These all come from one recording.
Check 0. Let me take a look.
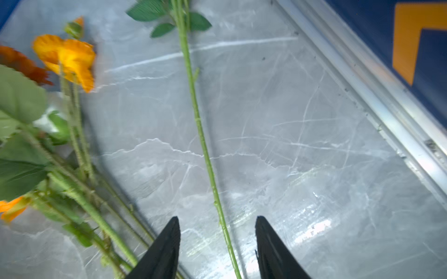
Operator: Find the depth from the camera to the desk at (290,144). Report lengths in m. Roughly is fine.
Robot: Around 0.15 meters.
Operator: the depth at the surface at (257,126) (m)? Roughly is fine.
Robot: Around 0.16 meters.
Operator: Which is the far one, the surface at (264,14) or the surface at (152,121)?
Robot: The surface at (152,121).
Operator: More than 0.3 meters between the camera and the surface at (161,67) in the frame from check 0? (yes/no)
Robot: No.
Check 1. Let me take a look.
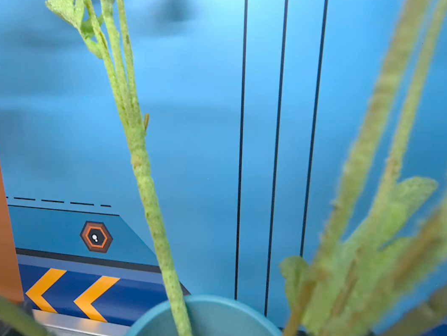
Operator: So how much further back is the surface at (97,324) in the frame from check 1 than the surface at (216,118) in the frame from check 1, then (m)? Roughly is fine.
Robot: Around 0.07 meters.
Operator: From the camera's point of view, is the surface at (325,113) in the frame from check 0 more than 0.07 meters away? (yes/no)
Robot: Yes.
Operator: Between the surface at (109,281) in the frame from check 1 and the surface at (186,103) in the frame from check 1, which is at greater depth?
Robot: The surface at (109,281) in the frame from check 1.
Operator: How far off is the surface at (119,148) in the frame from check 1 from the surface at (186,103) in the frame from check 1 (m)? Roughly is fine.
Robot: Around 0.10 meters.
